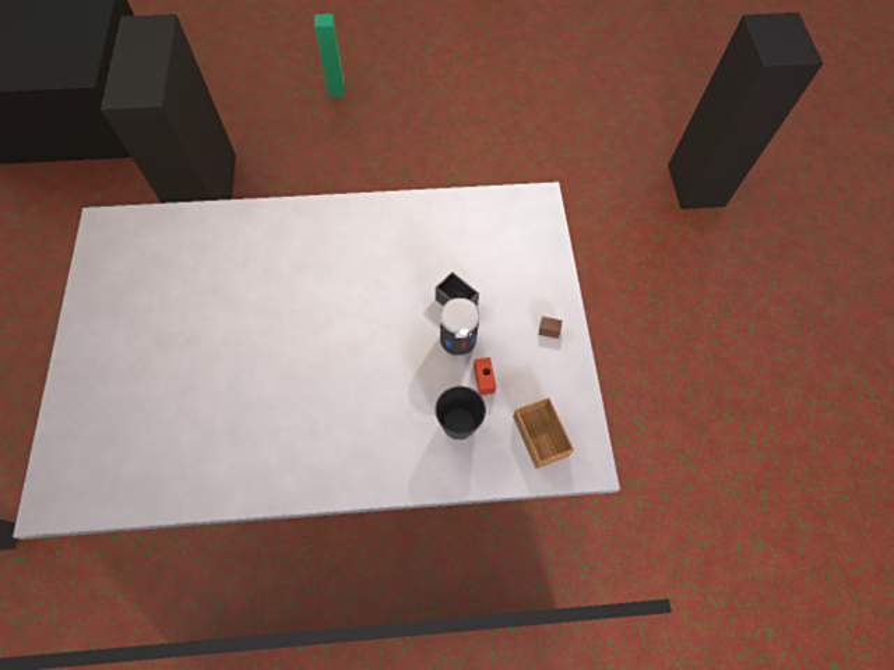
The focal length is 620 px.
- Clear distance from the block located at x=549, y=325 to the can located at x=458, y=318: 0.126 meters
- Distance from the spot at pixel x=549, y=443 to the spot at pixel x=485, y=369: 0.184 meters
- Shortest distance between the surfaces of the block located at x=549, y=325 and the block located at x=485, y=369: 0.121 meters
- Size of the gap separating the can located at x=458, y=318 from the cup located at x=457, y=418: 0.094 meters
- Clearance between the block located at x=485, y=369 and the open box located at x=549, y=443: 0.057 meters
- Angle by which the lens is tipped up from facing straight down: 26 deg
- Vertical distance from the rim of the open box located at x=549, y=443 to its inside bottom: 0.043 meters
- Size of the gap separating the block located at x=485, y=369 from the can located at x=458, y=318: 0.028 meters
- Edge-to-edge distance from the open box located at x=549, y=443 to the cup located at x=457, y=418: 0.064 meters
